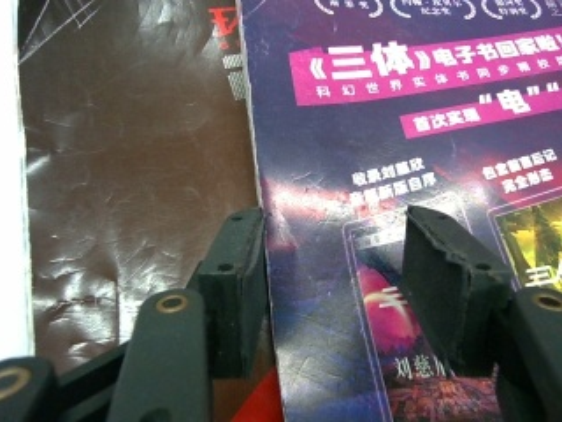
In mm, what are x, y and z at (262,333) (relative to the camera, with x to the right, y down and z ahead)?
(-4, 29, 92)

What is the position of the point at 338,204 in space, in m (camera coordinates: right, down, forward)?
(0.015, -0.002, 0.102)

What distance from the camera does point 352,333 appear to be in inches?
3.42

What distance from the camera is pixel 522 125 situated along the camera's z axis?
12.1cm

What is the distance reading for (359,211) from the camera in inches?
3.96

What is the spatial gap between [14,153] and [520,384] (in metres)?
0.15

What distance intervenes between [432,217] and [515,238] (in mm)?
32

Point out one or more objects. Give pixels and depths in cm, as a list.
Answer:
- dark brown book (127, 167): 12.2 cm

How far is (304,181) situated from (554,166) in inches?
3.11

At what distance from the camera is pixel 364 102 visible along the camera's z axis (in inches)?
4.82

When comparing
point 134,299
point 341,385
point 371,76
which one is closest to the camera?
point 341,385

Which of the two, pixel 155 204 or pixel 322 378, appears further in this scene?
pixel 155 204

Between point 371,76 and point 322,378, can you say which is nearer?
point 322,378

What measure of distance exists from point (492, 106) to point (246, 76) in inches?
3.42

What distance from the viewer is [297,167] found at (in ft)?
0.35

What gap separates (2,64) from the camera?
0.14m

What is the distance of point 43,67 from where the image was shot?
130 millimetres

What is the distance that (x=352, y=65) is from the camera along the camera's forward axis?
0.13m
